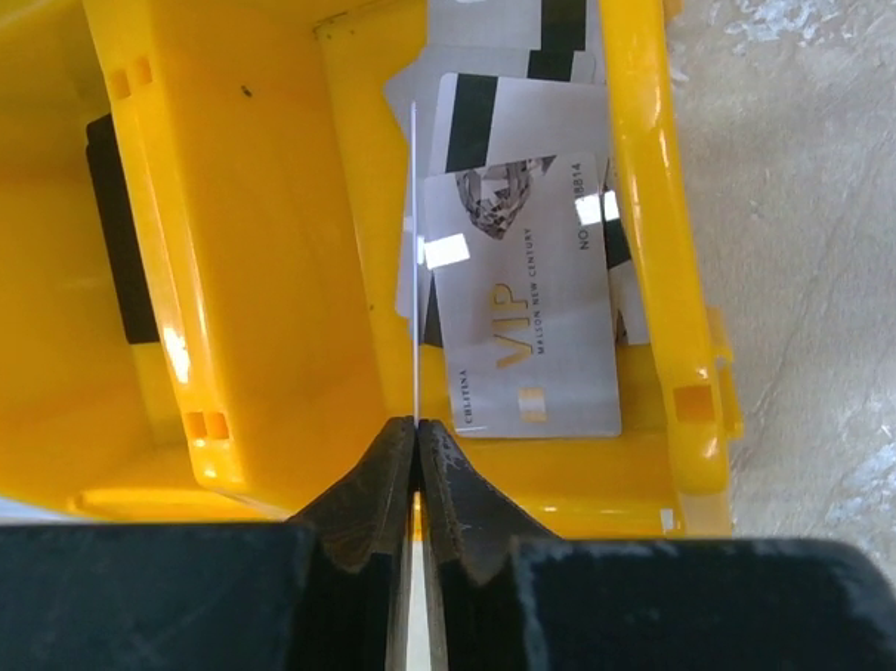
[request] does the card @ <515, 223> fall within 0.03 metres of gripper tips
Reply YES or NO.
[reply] NO
